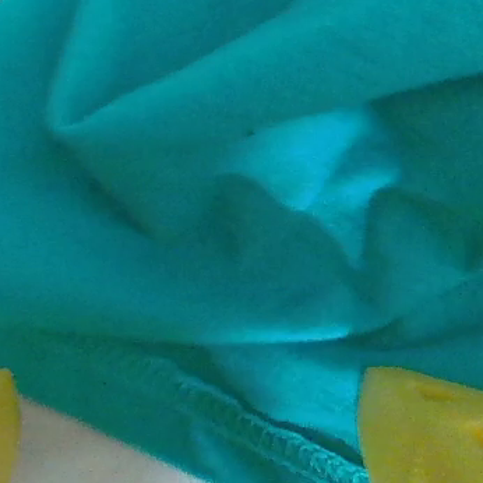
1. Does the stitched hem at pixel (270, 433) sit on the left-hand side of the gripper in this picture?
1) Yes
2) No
2
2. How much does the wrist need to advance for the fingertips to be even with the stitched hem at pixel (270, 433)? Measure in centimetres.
0.8 cm
